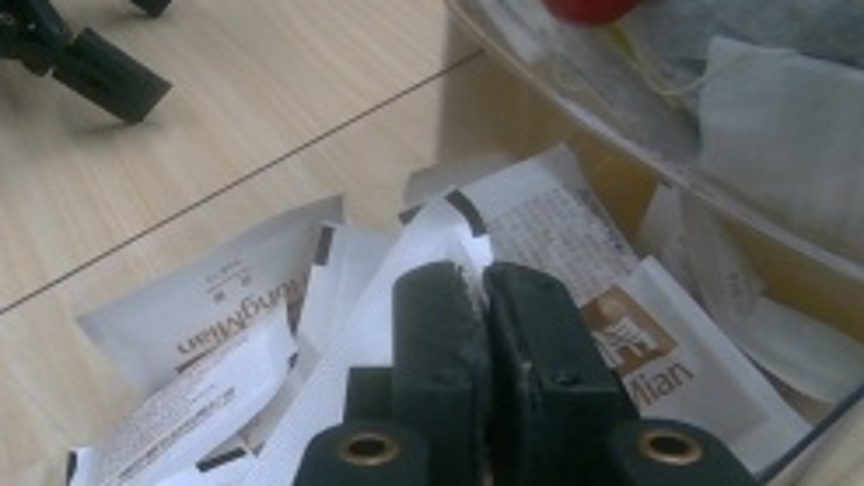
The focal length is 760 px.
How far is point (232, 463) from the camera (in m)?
0.152
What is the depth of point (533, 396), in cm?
7.6
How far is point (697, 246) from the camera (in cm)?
17.0
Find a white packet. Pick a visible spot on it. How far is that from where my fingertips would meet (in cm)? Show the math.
Where the fingertips would meet: pixel (461, 316), depth ~ 11.2 cm
White packet: pixel (176, 316), depth ~ 18.1 cm
Ahead = object depth - fingertip depth = 18.1 - 11.2 = 6.9 cm
Right of the fingertips ~ -6.2 cm
Down from the fingertips ~ 0.4 cm
Distance = sqrt(ahead**2 + right**2 + down**2) = sqrt(6.9**2 + (-6.2)**2 + 0.4**2) = 9.3 cm
